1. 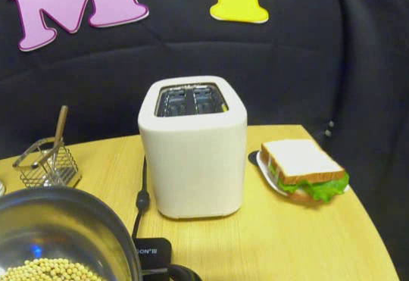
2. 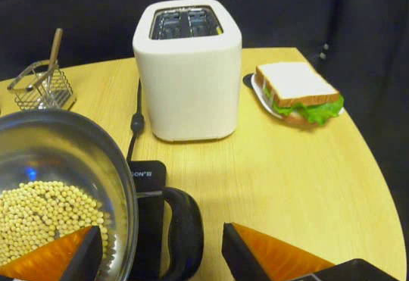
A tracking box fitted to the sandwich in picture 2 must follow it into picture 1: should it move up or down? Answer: down
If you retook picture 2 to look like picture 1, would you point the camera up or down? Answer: up
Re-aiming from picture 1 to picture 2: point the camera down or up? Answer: down
